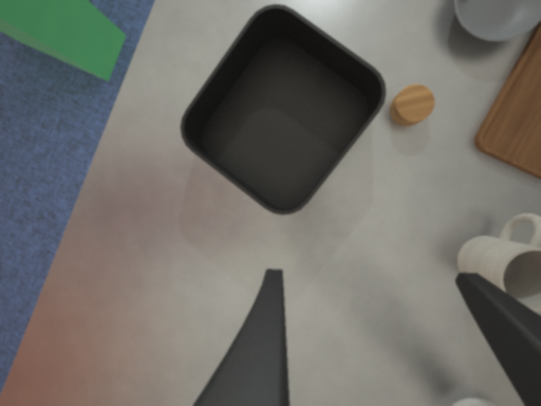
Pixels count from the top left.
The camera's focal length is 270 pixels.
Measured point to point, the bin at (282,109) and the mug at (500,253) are 12.5 inches apart.
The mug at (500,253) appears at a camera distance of 11.8 inches.
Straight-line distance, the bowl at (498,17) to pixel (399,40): 4.8 inches.
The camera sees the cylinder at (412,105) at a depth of 13.4 inches.
